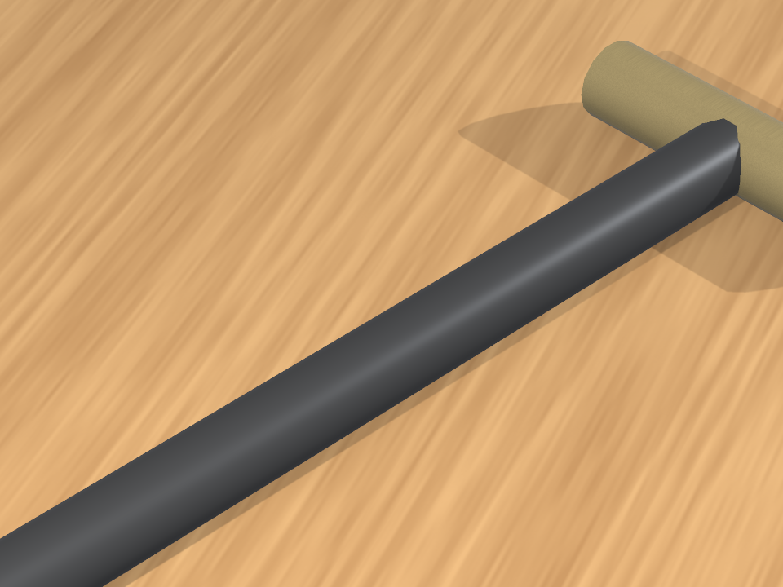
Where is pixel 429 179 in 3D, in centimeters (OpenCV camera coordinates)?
(1.2, -3.6, 87.0)

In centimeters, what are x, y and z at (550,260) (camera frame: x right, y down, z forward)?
(4.6, -1.0, 79.9)

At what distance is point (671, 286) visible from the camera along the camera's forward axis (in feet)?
2.708

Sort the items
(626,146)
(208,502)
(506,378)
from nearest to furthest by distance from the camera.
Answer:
(208,502)
(506,378)
(626,146)

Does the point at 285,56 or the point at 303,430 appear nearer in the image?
the point at 303,430

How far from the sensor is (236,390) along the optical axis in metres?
0.788

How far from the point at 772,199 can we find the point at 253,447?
197mm

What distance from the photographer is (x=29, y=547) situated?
0.700m

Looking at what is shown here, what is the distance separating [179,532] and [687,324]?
0.176 meters

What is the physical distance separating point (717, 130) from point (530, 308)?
9.6cm

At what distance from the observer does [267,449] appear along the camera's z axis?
29.08 inches

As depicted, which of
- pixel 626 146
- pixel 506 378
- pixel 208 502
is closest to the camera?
pixel 208 502

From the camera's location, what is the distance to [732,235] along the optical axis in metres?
0.846

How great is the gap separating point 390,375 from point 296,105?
0.167 meters

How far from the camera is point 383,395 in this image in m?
0.763

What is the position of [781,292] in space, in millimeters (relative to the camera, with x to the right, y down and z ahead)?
(117, 0, 823)

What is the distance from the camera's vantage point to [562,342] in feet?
2.641

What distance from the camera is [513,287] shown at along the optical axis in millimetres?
790

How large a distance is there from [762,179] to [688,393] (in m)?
0.087

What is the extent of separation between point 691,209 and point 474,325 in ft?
0.302

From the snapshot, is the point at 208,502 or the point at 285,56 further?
the point at 285,56

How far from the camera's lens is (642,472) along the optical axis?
2.492 feet

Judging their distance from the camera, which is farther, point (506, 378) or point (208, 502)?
point (506, 378)
